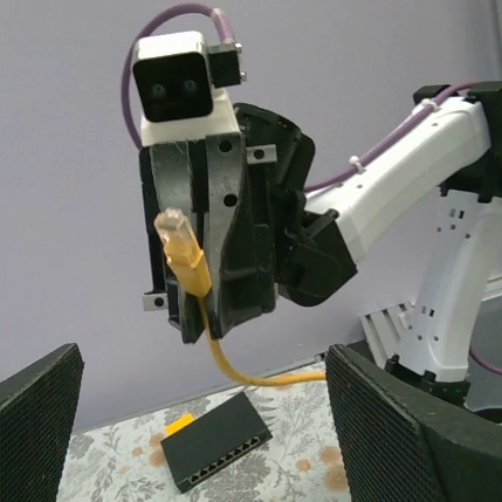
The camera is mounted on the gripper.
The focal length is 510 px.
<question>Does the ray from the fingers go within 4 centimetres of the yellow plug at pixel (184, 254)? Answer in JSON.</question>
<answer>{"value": true}</answer>
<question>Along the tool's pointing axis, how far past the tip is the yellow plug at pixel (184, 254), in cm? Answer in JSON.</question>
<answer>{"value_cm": 5.2}</answer>
